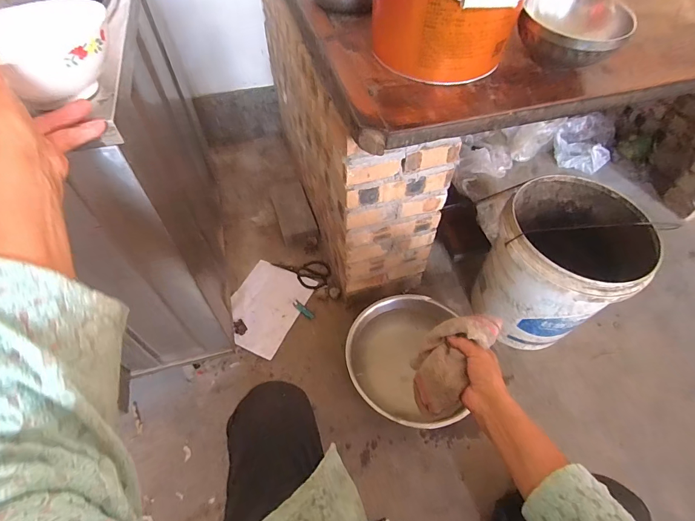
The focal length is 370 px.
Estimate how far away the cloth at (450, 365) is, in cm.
52.0
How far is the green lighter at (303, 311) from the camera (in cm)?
101.3
